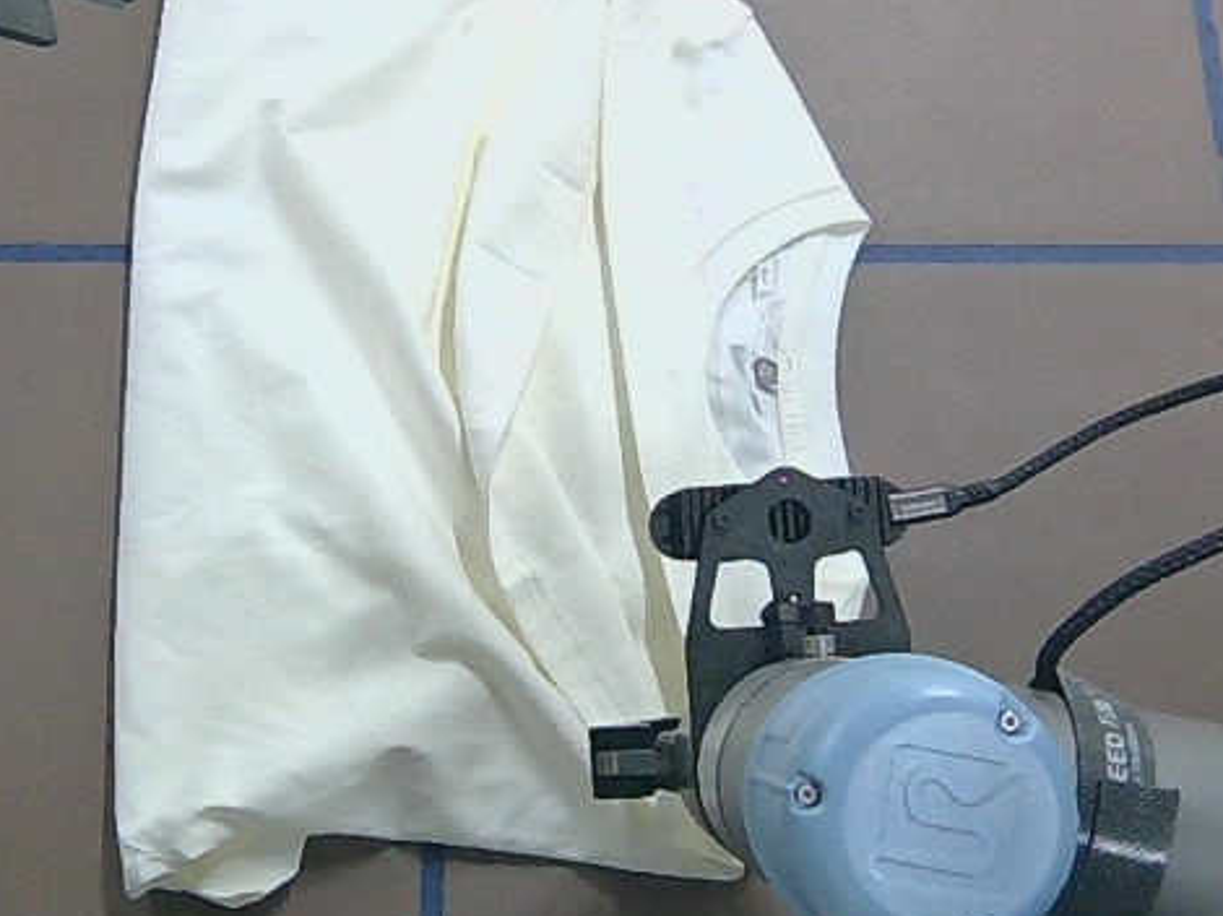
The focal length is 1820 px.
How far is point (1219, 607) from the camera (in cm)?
83.7
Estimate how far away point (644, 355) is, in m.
0.863
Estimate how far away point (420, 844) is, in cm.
79.3
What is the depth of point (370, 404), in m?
0.853
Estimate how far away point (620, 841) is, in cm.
78.3
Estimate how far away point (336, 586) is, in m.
0.817
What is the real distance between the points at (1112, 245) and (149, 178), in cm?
47.7
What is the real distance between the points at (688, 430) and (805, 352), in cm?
7.7
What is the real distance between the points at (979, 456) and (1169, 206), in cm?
17.5
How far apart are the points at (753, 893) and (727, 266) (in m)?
0.301
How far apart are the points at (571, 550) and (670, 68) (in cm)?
26.3
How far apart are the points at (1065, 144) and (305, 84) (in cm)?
38.7
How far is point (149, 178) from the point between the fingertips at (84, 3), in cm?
17.3
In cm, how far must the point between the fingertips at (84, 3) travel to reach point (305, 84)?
18.2
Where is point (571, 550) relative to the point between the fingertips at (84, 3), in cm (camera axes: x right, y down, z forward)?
19.9, 22.3, 9.6
